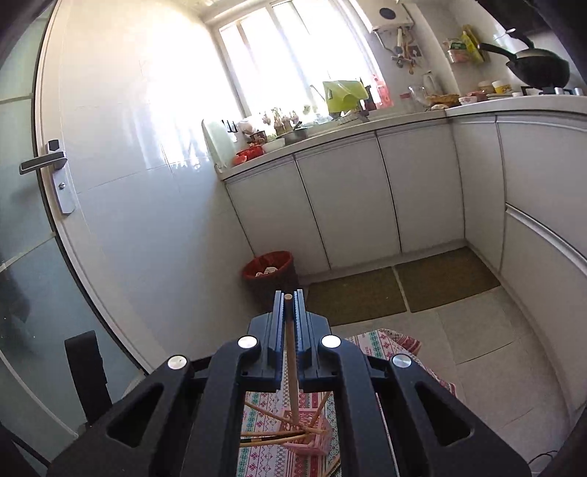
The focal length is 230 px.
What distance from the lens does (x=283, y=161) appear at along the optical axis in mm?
1034

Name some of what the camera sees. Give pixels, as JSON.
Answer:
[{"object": "pink basket", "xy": [312, 434]}, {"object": "single bamboo chopstick", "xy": [291, 352]}]

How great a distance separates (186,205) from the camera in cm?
84.2

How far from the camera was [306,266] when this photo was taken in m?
1.264

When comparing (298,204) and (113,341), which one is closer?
(113,341)

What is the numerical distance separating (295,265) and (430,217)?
2.583 feet

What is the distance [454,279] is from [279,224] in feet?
3.114

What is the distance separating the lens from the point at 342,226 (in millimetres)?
1118

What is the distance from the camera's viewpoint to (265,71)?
1.387 m

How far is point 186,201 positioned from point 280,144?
66.3 cm

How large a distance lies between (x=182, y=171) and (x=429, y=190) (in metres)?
1.140

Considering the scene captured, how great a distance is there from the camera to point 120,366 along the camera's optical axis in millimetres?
342

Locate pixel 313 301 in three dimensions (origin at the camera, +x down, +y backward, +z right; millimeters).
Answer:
(313, -1178, 129)

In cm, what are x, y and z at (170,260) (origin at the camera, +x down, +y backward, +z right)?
(6.3, -71.2, -41.4)

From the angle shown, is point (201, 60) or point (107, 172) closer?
point (107, 172)

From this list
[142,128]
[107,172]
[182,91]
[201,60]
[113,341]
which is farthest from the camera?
[201,60]

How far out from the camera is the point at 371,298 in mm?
1035

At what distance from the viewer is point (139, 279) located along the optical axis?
0.568m
